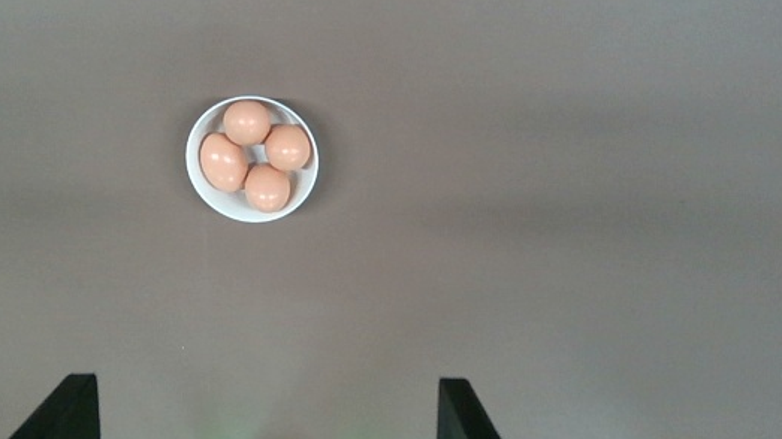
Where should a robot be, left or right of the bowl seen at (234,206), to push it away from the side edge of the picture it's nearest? left
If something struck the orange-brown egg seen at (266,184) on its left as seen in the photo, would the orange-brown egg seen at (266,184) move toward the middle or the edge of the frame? the middle
